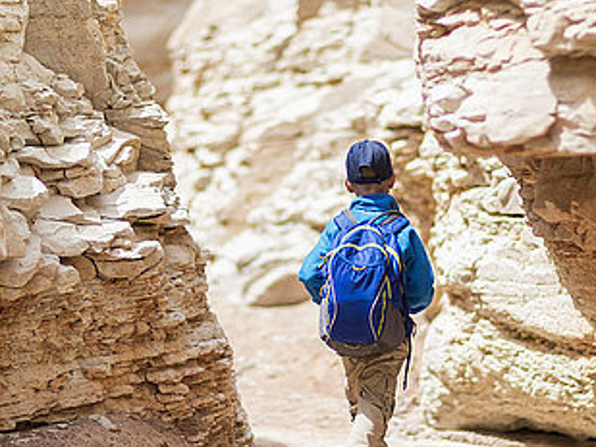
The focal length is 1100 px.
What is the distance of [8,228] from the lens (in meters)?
4.57

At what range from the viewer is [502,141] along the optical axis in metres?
3.61

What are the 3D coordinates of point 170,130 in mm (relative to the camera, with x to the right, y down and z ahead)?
(-1737, -1277, 14976)

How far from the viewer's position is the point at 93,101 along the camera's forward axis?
579cm

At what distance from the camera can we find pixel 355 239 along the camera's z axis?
16.0ft

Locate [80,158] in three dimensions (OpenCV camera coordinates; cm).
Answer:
(-103, -30, 517)

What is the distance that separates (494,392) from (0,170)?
138 inches

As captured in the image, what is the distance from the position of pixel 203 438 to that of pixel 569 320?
214 centimetres

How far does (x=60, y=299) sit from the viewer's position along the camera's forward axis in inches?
197

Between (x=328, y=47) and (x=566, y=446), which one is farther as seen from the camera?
(x=328, y=47)

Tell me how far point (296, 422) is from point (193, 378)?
8.55ft

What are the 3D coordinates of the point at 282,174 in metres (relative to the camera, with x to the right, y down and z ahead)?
(-0.19, -0.60, 13.29)

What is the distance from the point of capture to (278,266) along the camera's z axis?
12398 mm

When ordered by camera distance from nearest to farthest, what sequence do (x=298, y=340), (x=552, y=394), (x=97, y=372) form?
1. (x=97, y=372)
2. (x=552, y=394)
3. (x=298, y=340)

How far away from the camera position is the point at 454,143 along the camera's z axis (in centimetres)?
386

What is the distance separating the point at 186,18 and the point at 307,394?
290 inches

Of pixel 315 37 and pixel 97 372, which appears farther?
pixel 315 37

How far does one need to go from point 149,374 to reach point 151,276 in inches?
19.9

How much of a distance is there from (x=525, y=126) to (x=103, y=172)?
2466 millimetres

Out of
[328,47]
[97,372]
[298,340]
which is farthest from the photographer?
[328,47]

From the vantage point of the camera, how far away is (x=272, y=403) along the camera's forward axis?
8.99 meters

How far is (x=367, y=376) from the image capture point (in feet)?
16.6
